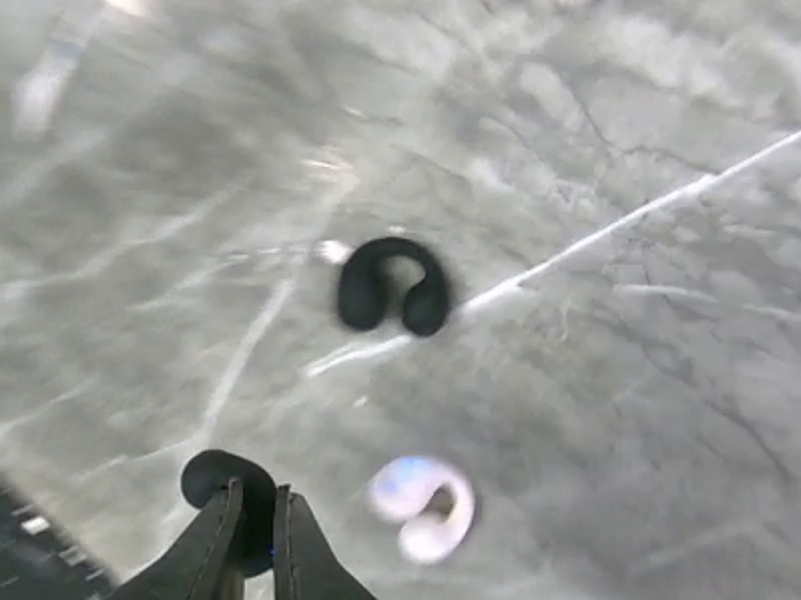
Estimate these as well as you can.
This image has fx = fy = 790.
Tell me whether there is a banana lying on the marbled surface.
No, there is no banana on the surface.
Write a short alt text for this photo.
A gripper holds a dark object above a grey marbled surface with one black and one white C-shaped item lying on it.
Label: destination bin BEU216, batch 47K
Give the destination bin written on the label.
BEU216
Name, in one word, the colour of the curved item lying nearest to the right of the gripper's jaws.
White
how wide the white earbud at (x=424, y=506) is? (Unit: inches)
~0.8 inches
